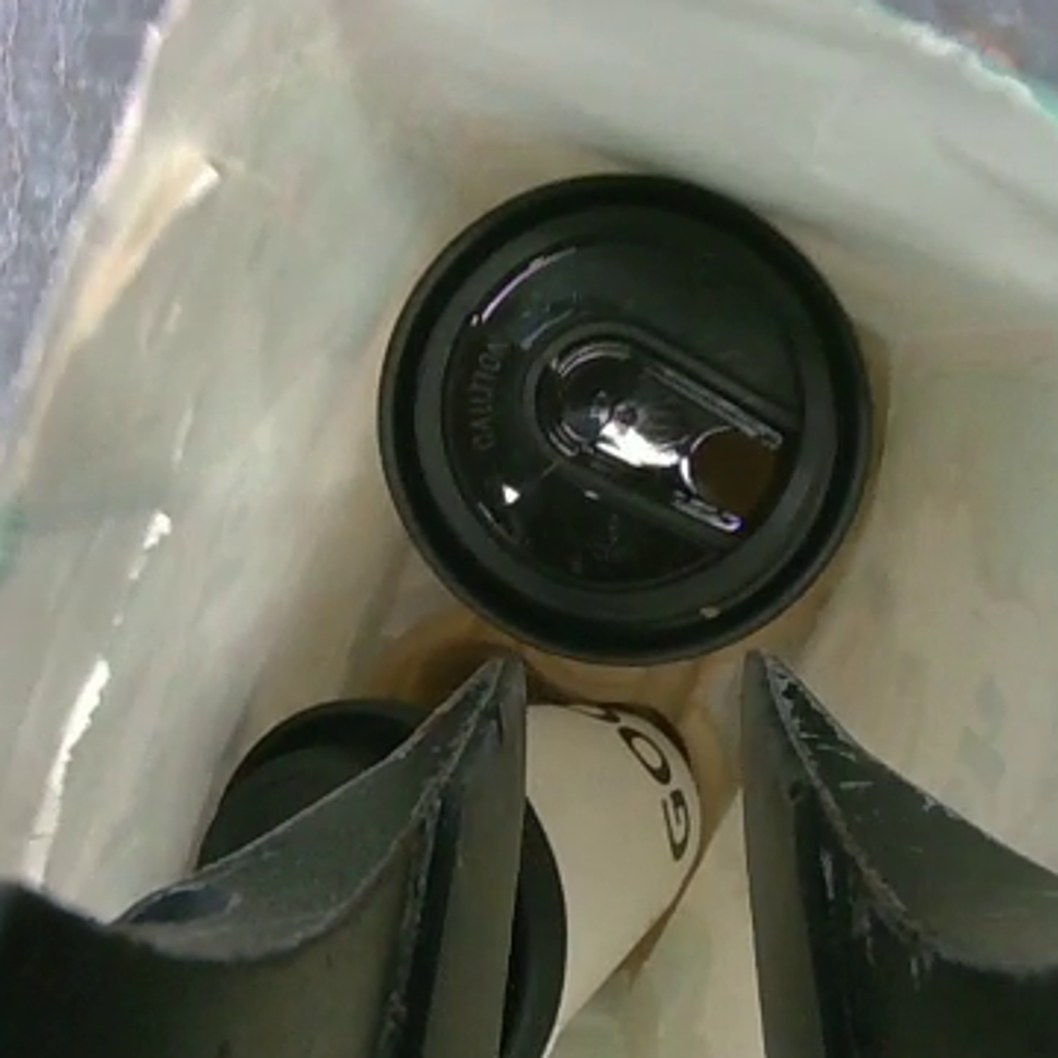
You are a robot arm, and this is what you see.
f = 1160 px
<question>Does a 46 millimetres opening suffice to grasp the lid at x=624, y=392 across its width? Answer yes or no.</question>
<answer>no</answer>
